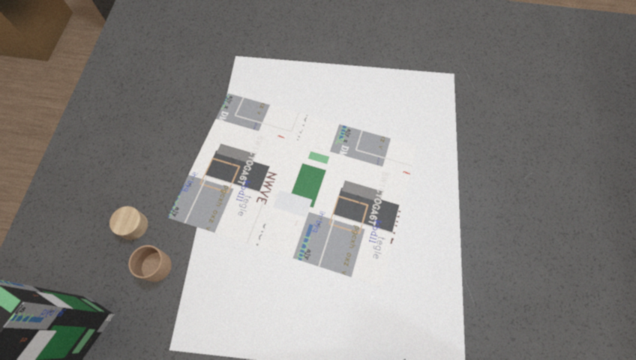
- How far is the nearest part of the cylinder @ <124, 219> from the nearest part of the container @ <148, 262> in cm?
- 2.9cm
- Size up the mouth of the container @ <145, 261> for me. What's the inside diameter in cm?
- 3.6cm
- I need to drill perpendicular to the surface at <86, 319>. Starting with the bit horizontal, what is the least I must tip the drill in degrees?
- 0 degrees
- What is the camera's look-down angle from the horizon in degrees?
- 68 degrees
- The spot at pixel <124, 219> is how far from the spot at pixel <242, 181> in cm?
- 15.7cm
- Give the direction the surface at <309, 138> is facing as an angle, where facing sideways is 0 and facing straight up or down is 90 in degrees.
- 90 degrees
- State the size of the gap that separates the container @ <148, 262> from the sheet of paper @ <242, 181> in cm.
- 4.5cm
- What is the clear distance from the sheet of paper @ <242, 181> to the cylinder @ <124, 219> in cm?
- 2.7cm
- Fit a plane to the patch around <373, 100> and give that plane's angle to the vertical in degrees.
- 90 degrees
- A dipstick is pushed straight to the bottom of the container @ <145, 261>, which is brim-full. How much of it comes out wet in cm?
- 3.2cm
